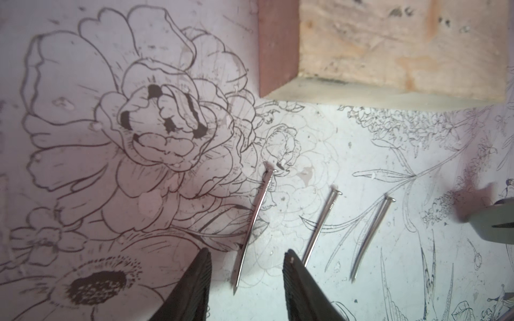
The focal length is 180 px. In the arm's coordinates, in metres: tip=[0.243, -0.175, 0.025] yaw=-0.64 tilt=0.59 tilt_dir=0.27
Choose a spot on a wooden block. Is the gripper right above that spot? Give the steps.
Wooden block: pixel (381, 54)
Spot straight below the gripper: (238, 244)
Offset right in the image ~ 0.063 m
Offset up in the image ~ 0.099 m
Image right, in the arm's axes = (cos(yaw), sin(yaw)) = (cos(-0.64), sin(-0.64)) = (0.802, -0.597)
Image up, in the arm's axes = (-sin(yaw), cos(yaw)) = (0.597, 0.802)
Move = offset right * image right + offset up * image up = 0.063 * (0.802, -0.597) + 0.099 * (0.597, 0.802) = (0.110, 0.042) m
New position = tip + move = (0.243, -0.175) + (0.110, 0.042) = (0.353, -0.133) m
Distance to move = sqrt(0.110**2 + 0.042**2) = 0.118 m
Lined up (within 0.02 m)? 0.118 >= 0.02, so no
